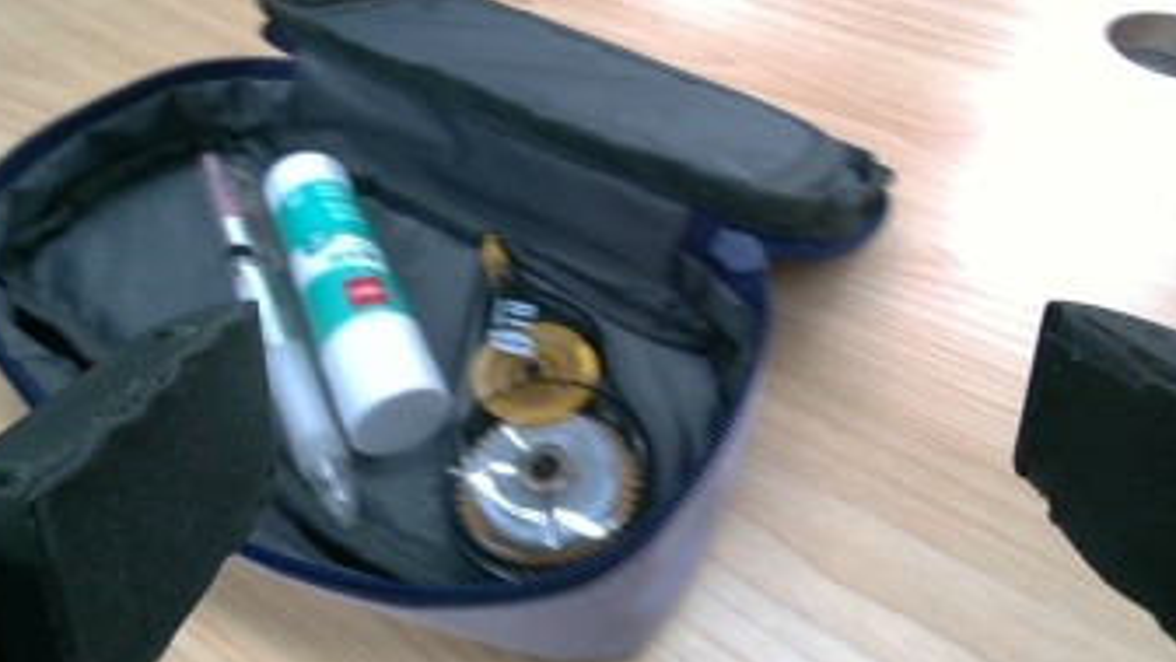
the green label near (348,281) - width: 2.3 cm
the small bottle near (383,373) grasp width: 2.3 cm
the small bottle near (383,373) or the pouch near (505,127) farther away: the pouch
